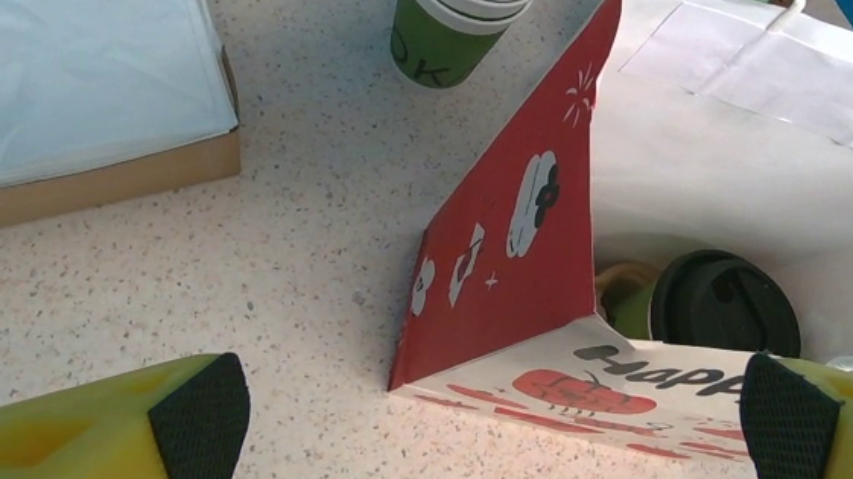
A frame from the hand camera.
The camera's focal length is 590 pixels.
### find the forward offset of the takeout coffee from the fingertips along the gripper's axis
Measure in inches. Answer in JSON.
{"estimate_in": 7.0}

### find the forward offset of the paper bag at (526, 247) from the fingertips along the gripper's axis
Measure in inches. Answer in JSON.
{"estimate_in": 3.7}

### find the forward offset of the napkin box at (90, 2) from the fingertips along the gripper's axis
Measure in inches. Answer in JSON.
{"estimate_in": 10.5}

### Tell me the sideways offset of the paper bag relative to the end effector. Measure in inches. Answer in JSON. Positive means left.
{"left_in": -0.4}

